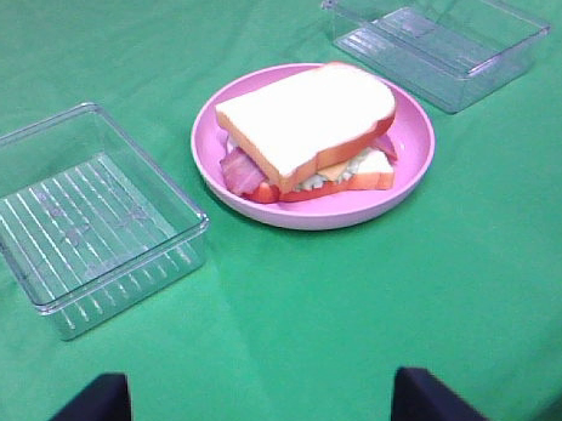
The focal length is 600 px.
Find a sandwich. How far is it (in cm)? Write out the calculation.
Location: (306, 135)
Edge pixels: (227, 143), (392, 121)
Apparent size = √((392 - 227)² + (143 - 121)²) = 166 px
Real size ≈ 14.3 cm
Depth = focal length · real size / apparent size = 600 · 14.3 / 166 = 51.7 cm
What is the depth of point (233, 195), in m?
0.481
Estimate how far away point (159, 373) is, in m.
0.410
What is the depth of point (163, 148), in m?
0.565
